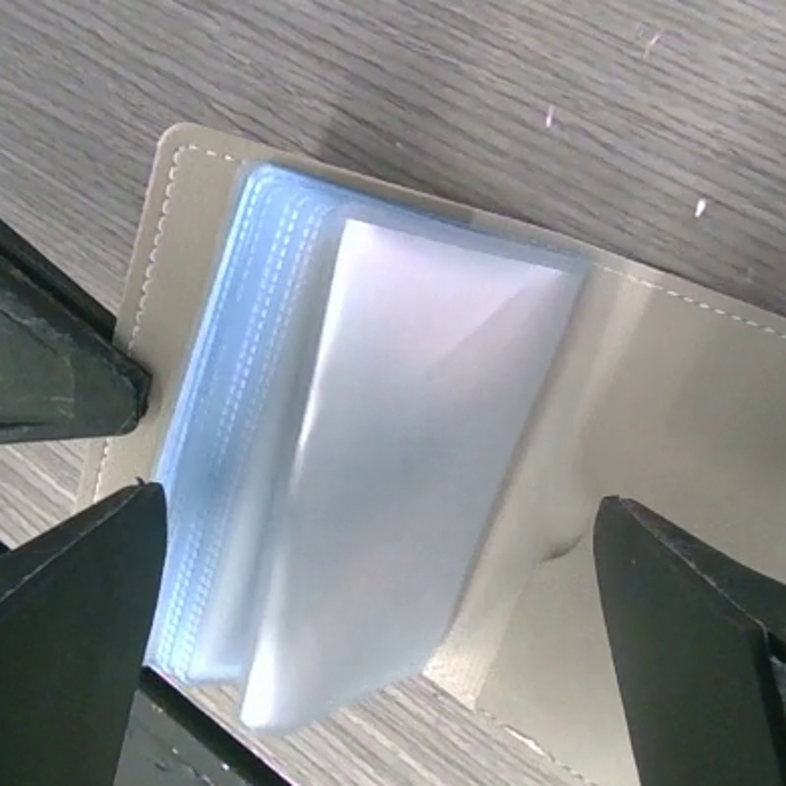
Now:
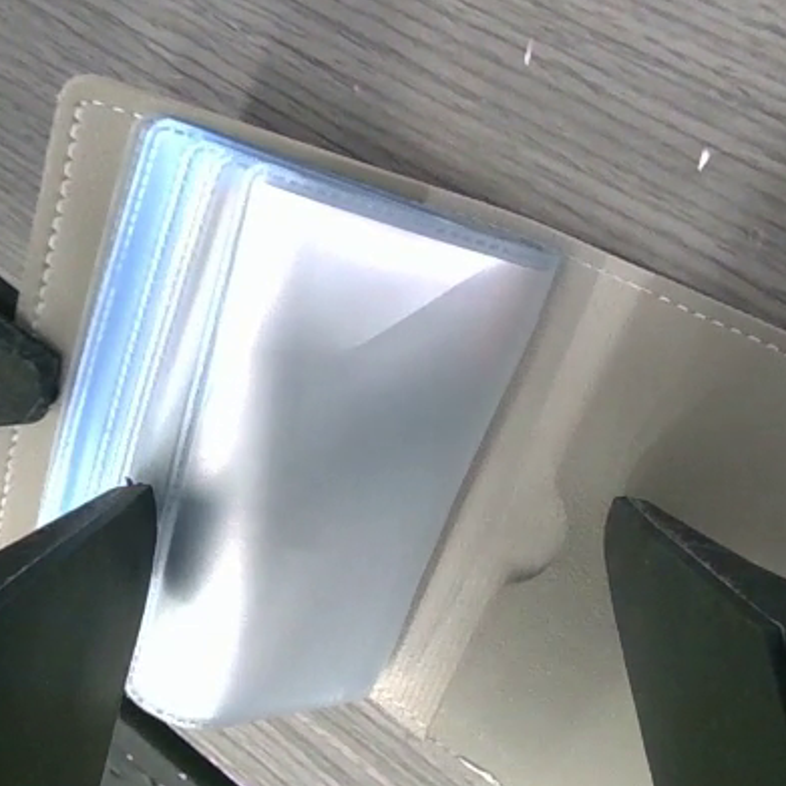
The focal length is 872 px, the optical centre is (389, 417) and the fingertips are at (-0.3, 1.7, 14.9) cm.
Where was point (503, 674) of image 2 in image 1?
[545, 647]
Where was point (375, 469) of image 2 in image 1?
[429, 457]
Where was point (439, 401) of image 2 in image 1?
[482, 395]
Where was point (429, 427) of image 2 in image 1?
[474, 418]
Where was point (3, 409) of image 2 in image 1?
[99, 421]
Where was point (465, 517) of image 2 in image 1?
[509, 501]
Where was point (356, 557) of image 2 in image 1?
[415, 544]
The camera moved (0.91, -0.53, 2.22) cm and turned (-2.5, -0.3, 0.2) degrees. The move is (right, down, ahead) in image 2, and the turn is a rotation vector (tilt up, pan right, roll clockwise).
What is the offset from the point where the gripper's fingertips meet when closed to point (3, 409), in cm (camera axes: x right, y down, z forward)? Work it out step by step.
Match in image 1: (99, 421)
Lens distortion: small
Without the rotation = (99, 421) rotated by (2.5, 0.3, -0.2) degrees = (104, 384)
Disparity in x = 104 − 3 = 101 px
Pixels from centre = 104 − 389 = -285 px
Depth = (focal length × move right − pixels from centre × move ahead) / disparity = (872 × 0.91 − (-285) × 2.22) / 101 = (793.52 − (-632.7)) / 101 = 1426.22 / 101 = 14.1 cm
Right of the camera = (x − centre x) × depth / focal length = (3 − 389) × 14.1 / 872 = -6.2 cm
Down from the camera = (y − centre y) × depth / focal length = (409 − 417) × 14.1 / 872 = -0.1 cm
Offset = (right, down, depth) − fingertips = (-6.2, -0.1, 14.1) − (-0.3, 1.7, 14.9) = (-5.9, -1.8, -0.8) cm
If I closed now, would that point be between the fingertips? no
